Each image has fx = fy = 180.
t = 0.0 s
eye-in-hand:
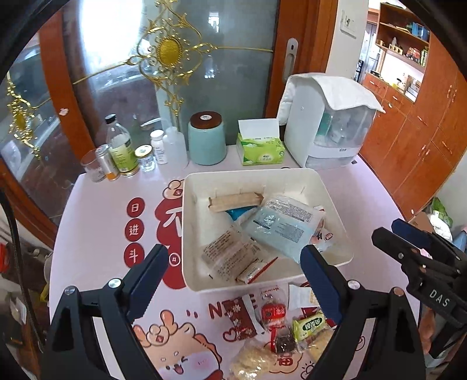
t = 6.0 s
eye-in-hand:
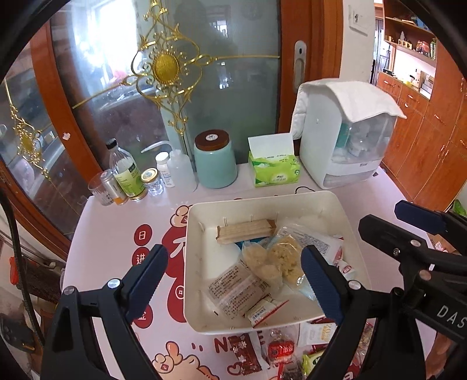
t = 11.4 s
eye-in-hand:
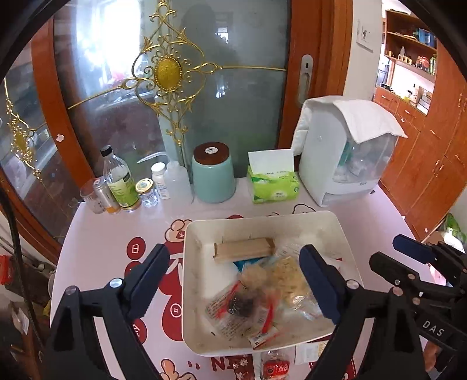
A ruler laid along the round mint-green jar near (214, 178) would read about 16.1 centimetres.
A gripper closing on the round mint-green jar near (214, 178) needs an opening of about 10.2 centimetres.
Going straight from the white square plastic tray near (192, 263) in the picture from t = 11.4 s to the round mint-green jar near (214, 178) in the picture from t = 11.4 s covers 20.2 centimetres.
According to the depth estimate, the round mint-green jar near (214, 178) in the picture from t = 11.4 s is 42.4 centimetres from the camera.
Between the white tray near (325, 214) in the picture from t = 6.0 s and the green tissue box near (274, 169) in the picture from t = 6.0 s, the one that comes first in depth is the white tray.
